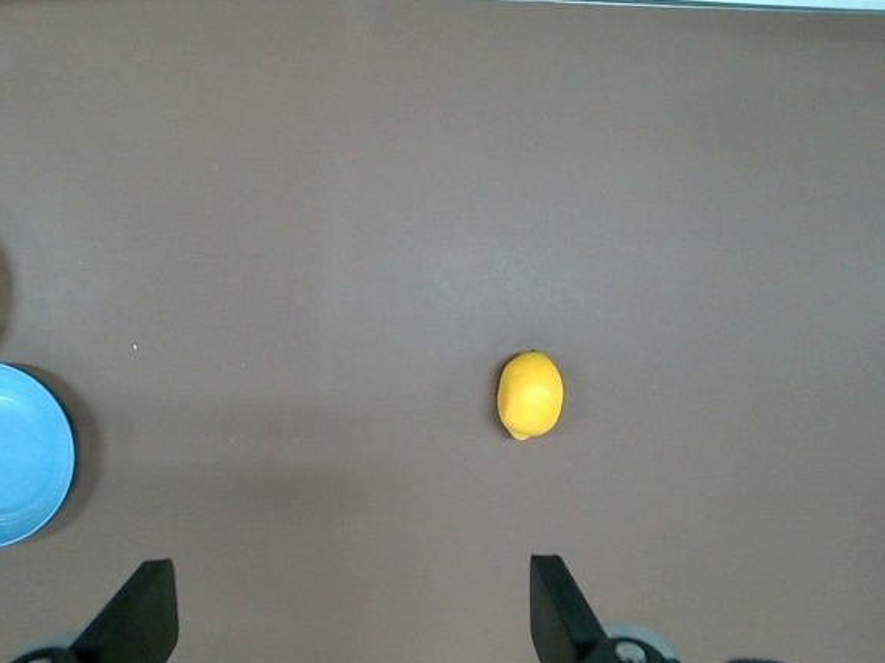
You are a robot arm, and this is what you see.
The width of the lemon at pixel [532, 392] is 0.064 meters.
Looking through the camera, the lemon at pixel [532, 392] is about 0.588 meters away.
